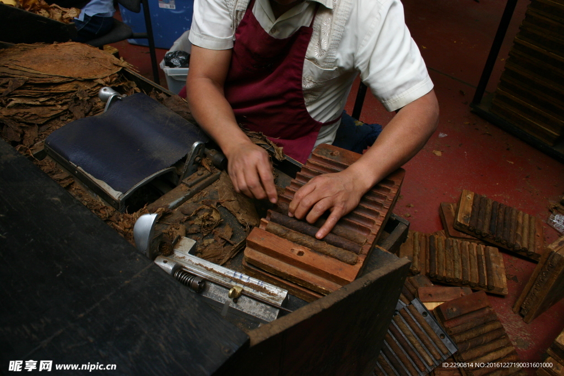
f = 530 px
| the rolled cigar seen at (313, 232) length estimate | 0.136 m |
| the wooden cigar mold seen at (329, 253) width (real) | 0.154 m |
